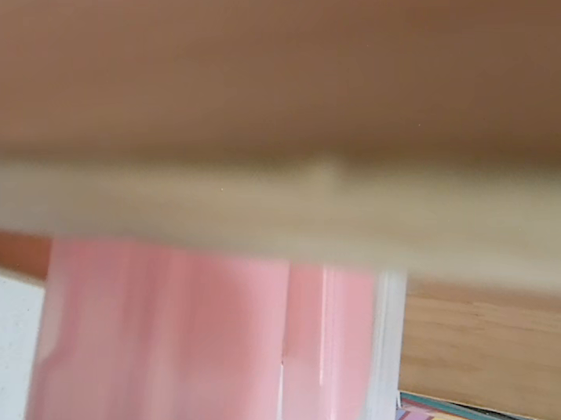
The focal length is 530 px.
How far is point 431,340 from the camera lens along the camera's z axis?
0.381 meters

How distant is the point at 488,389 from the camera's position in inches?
14.40

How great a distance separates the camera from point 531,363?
0.363 m

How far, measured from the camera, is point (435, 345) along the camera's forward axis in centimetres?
37.9
